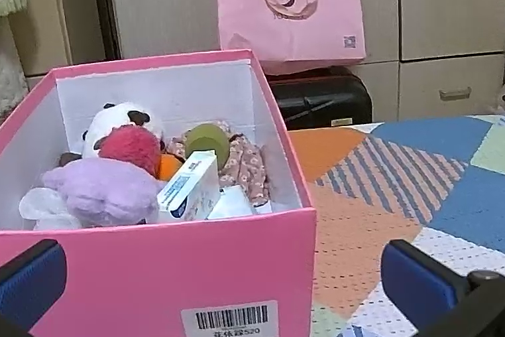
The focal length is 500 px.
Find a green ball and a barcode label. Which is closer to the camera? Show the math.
Green ball: at (207, 141), depth ≈ 43.4 cm
Barcode label: at (232, 327), depth ≈ 24.9 cm
Compare the depths: 24.9 < 43.4
Answer: barcode label
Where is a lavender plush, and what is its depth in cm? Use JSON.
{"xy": [101, 194], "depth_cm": 29.7}
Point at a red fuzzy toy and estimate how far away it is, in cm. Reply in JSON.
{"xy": [130, 148], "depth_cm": 38.7}
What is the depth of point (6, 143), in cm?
35.5
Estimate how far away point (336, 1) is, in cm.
104.6
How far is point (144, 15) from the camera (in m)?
1.17
